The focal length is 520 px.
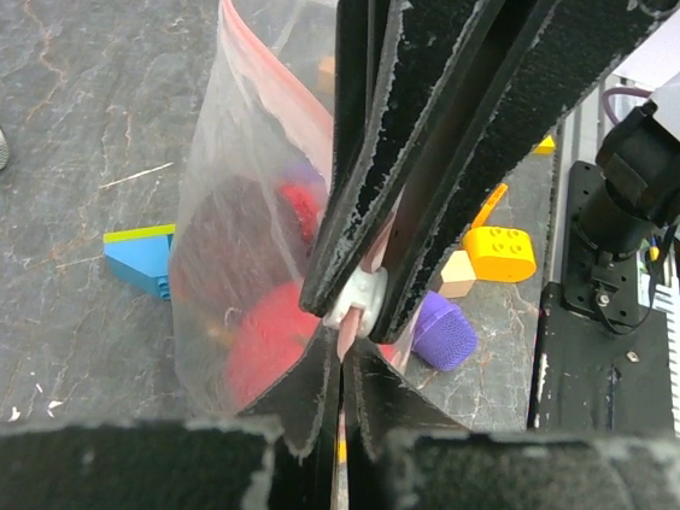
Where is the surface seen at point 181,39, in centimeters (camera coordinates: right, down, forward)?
(-18.5, -25.3, 61.5)

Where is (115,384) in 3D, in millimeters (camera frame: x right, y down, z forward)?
(-161, 93, 375)

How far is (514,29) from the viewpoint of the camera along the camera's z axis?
2.96 inches

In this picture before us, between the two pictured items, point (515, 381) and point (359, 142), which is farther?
point (515, 381)

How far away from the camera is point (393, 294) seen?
0.100m

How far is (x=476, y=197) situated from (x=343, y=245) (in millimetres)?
25

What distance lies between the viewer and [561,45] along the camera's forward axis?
0.073 m

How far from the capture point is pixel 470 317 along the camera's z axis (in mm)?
446

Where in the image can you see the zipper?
[263, 62]

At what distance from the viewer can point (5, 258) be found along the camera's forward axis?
0.421 m

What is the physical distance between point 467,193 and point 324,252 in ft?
0.095

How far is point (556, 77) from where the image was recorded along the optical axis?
76 mm

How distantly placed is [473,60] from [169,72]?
0.566m

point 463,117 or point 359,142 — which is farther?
point 359,142

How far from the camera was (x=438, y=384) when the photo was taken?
40.6 cm

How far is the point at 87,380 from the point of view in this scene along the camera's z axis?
0.374 m

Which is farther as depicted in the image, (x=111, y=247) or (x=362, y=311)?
(x=111, y=247)

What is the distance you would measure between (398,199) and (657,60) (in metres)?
0.747
